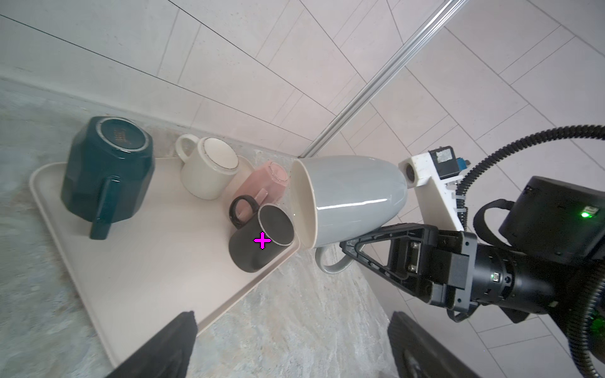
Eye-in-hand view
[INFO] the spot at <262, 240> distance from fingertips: 24.1 centimeters
